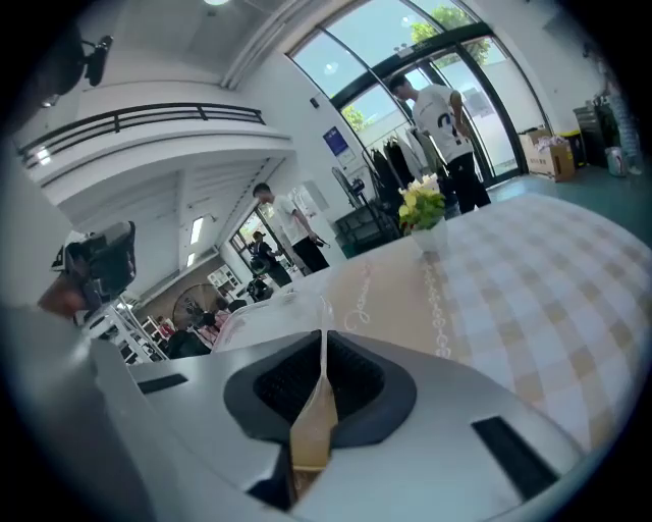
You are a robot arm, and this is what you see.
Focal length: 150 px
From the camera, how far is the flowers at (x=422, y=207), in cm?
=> Roughly 31.2 centimetres.
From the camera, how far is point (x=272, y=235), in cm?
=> Roughly 463.7 centimetres.
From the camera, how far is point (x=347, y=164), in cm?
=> Roughly 253.7 centimetres.
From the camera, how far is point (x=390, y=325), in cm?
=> Roughly 25.5 centimetres.
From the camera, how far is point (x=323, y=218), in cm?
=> Roughly 270.5 centimetres.
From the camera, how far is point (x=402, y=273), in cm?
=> Roughly 36.3 centimetres.
